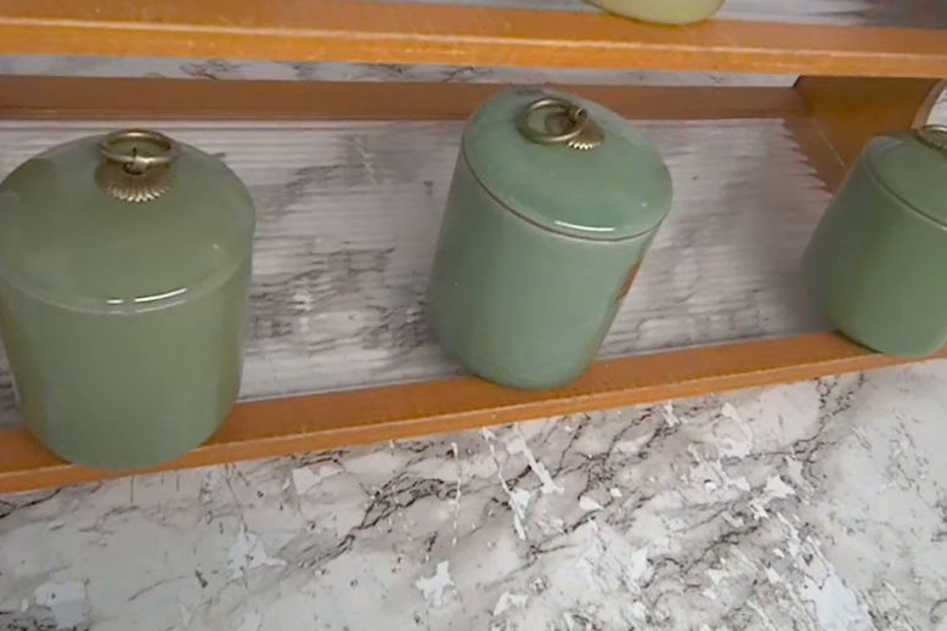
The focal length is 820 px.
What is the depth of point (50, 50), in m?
0.199
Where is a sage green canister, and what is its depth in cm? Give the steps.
Location: (125, 220)
Edge pixels: (106, 135), (159, 464)
Span in pixels = sqrt((159 - 106)^2 + (464 - 135)^2) = 333 px
Actual span ≈ 9.9 cm
Distance = focal length * actual span / span in pixels = 820 * 9.9 / 333 = 24.4 cm
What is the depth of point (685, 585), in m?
0.320
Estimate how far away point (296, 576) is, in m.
0.287
